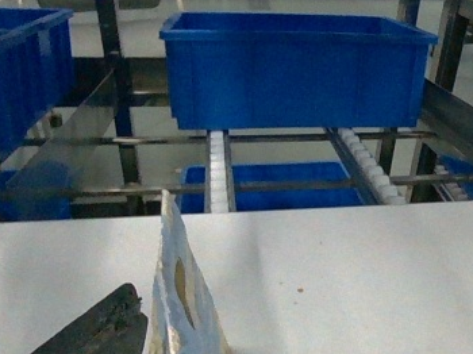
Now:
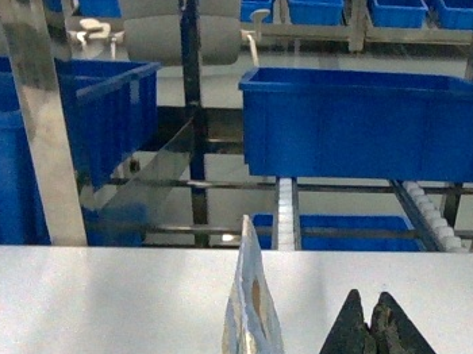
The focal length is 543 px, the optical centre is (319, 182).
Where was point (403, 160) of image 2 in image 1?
[337, 106]
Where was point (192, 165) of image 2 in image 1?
[117, 120]
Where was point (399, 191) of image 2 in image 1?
[334, 138]
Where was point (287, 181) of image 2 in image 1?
[218, 135]
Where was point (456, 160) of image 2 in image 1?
[389, 104]
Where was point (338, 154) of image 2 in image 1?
[270, 104]
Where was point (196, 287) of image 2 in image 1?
[124, 259]
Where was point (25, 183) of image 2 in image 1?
out of view
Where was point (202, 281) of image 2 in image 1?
[130, 252]
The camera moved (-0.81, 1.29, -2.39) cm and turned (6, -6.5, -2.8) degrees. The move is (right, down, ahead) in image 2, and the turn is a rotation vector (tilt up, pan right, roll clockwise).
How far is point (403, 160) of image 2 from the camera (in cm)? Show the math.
In image 1: (337, 106)
Lens distortion: small
Corrected for the turn = (337, 106) rotated by (-6, 6.5, 2.8) degrees = (401, 165)
Parallax in y = 165 − 160 = 5 px, too small to triangulate
Depth ≈ 100.1 cm
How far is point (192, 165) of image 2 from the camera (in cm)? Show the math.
In image 1: (117, 120)
Lens distortion: small
Corrected for the turn = (117, 120) rotated by (-6, 6.5, 2.8) degrees = (187, 170)
Parallax in x = 187 − 192 = -5 px, too small to triangulate
Depth ≈ 130.0 cm
